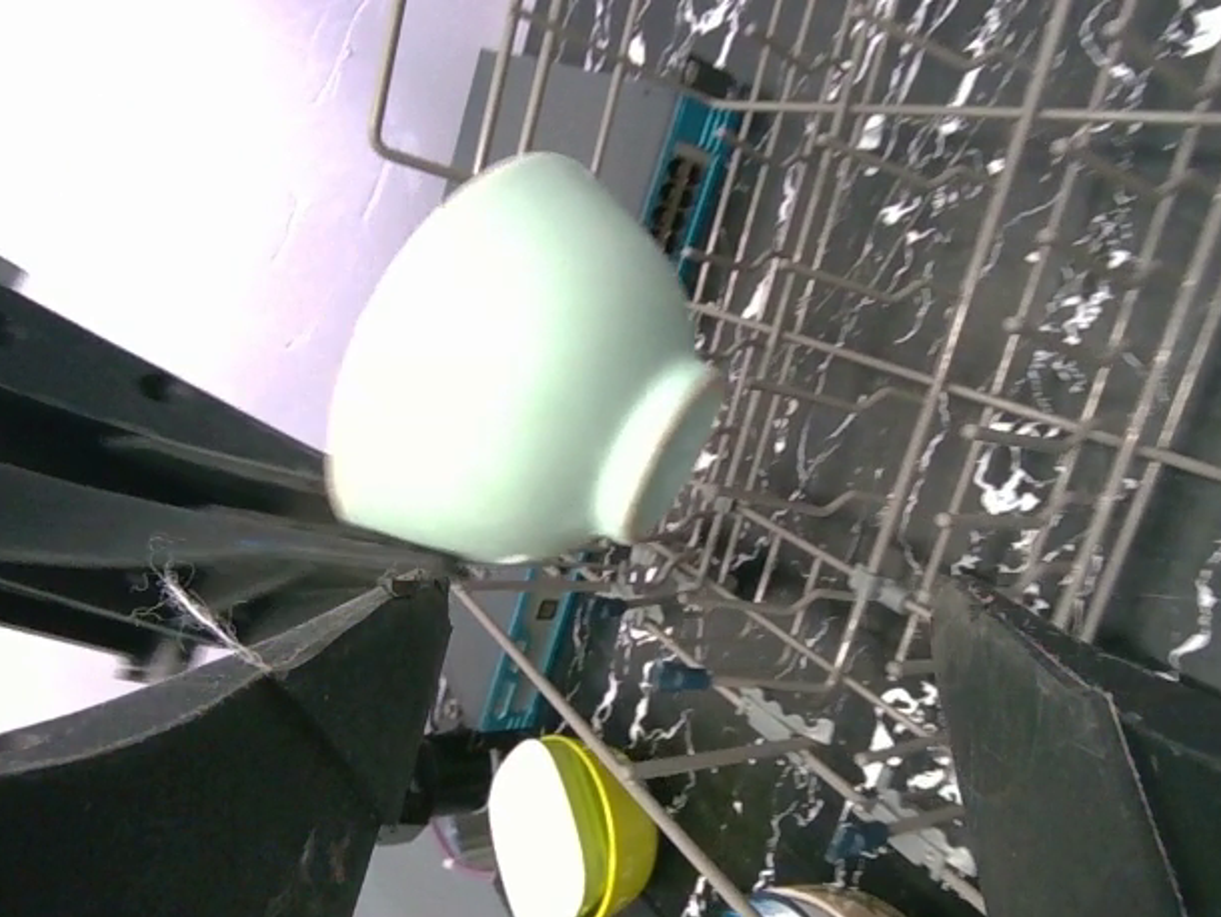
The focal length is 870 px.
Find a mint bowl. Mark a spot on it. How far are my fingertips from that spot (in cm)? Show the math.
Where the fingertips would meet: at (682, 592), depth: about 14.9 cm
Mint bowl: at (499, 371), depth: about 19.4 cm
Forward = object depth - fingertip depth = 19.4 - 14.9 = 4.5 cm
Right of the fingertips: about -4.3 cm
Down from the fingertips: about -4.4 cm
Straight-line distance = sqrt(forward^2 + right^2 + down^2) = sqrt(4.5^2 + (-4.3)^2 + (-4.4)^2) = 7.6 cm
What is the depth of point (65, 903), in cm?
6.3
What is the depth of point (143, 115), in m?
0.606
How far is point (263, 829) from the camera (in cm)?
8.9
